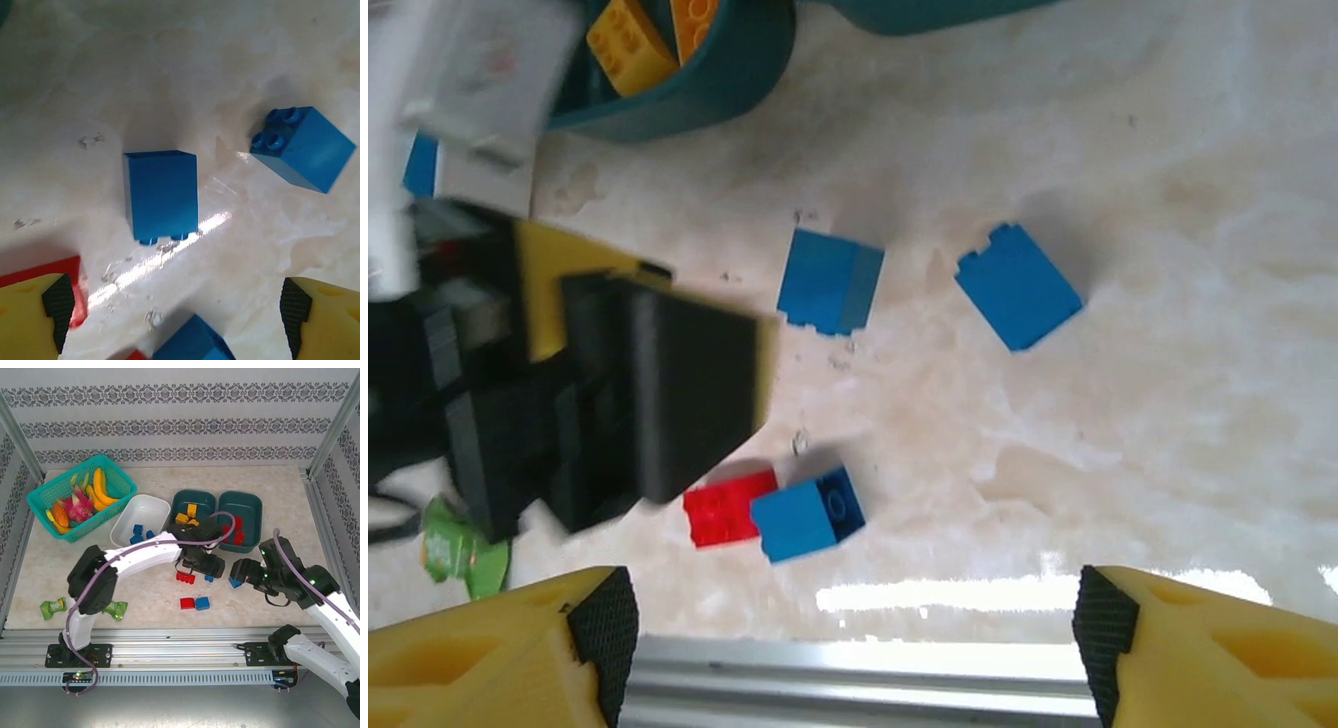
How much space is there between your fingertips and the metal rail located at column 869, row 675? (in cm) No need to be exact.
24
